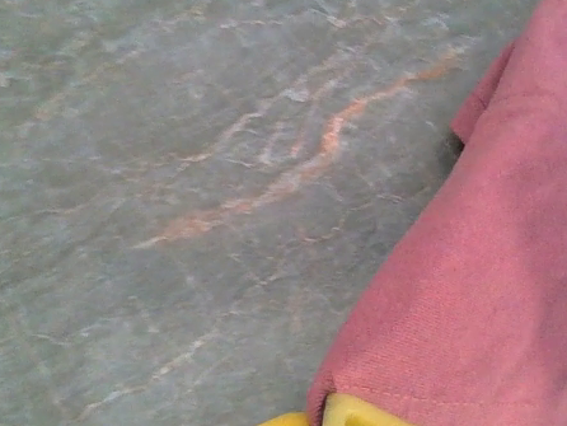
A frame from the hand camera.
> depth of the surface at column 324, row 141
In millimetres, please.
229
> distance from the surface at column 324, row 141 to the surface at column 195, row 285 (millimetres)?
86
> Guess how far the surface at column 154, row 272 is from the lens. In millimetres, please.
209
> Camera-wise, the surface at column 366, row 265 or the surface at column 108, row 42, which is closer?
surface at column 366, row 265
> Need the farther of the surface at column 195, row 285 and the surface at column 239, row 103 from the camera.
surface at column 239, row 103
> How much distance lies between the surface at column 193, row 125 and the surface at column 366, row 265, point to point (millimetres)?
102
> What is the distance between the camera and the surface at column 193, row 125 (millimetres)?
236
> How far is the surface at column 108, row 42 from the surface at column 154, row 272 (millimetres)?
124
